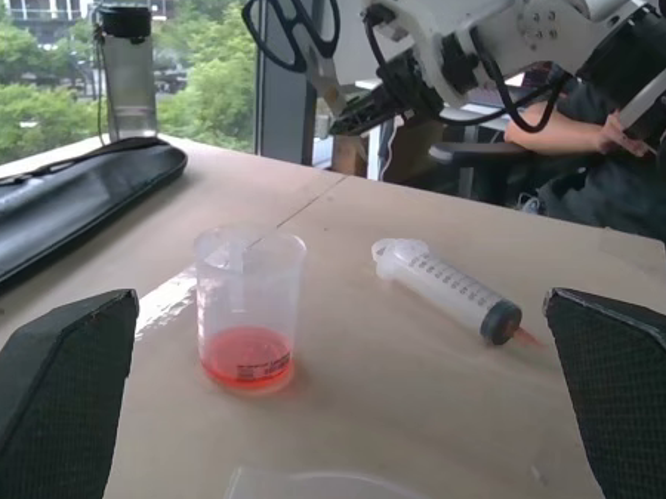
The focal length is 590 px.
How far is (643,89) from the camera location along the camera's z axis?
1.242ft

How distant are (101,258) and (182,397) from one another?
0.201 metres

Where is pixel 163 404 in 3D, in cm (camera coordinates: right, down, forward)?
(-10.3, 9.6, 34.9)

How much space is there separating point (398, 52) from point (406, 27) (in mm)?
79

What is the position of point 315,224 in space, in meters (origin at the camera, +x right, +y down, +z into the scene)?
(-0.018, -0.025, 0.627)

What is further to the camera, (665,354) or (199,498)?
(199,498)

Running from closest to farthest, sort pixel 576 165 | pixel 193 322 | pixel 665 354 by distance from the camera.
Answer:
1. pixel 665 354
2. pixel 193 322
3. pixel 576 165

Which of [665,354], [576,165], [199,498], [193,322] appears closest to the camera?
[665,354]

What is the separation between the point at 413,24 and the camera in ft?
1.489

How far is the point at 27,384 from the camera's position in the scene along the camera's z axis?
0.206ft

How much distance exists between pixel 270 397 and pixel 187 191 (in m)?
0.368

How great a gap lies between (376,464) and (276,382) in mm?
88

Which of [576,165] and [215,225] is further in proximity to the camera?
[576,165]

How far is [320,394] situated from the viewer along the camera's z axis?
37.6 cm

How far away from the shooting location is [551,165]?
3.670 ft

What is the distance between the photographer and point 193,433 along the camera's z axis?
0.331m

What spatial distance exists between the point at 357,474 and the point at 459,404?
0.095 m

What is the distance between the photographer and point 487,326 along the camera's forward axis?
0.439 meters

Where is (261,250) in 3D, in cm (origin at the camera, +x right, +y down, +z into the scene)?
(-4.7, 0.2, 38.4)

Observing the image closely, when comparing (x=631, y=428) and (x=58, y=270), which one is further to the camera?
(x=58, y=270)

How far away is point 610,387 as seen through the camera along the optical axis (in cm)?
8.4

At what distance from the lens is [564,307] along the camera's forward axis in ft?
0.331
